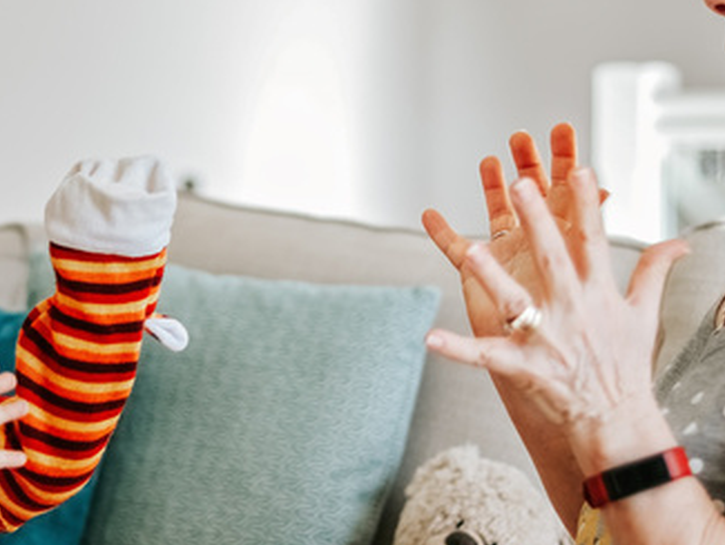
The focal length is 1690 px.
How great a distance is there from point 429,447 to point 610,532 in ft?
2.80

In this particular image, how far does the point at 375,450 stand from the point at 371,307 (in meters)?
0.17

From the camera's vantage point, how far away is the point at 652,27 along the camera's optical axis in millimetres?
3966

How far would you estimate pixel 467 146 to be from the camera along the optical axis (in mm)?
4154

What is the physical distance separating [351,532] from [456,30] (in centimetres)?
246

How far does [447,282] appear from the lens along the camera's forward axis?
2024 mm

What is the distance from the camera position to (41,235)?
237 centimetres

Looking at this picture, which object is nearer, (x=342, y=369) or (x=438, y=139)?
(x=342, y=369)

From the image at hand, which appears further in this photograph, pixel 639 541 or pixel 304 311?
pixel 304 311

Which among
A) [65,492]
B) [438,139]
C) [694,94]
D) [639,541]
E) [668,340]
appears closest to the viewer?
[639,541]

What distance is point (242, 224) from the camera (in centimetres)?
223

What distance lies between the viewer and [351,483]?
187cm

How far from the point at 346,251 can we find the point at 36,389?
35.9 inches

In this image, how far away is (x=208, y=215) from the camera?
2258 mm

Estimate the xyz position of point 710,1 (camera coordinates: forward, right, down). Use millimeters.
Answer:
(1271, 256, -200)

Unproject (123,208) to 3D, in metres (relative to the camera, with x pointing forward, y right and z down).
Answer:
(1.16, -0.17, -0.04)

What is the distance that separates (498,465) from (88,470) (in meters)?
0.60

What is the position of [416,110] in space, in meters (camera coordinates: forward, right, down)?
(4.17, 0.13, -0.40)

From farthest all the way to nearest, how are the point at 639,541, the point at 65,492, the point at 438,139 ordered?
the point at 438,139 → the point at 65,492 → the point at 639,541

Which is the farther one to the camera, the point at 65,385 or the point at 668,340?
the point at 668,340

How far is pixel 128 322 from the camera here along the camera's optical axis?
122 centimetres

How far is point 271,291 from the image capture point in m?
2.01

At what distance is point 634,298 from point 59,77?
8.35ft
